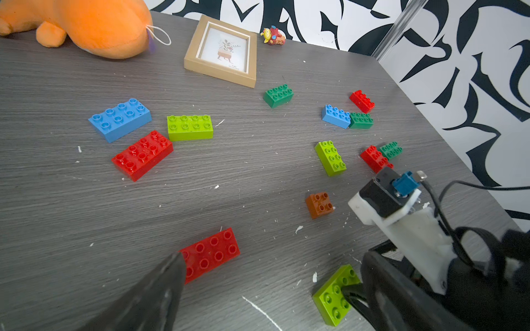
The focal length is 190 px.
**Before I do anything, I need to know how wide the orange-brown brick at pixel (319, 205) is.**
around 3.6 cm

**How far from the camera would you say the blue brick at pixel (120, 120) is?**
around 25.1 cm

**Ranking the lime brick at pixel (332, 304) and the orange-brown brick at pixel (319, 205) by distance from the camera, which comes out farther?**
the orange-brown brick

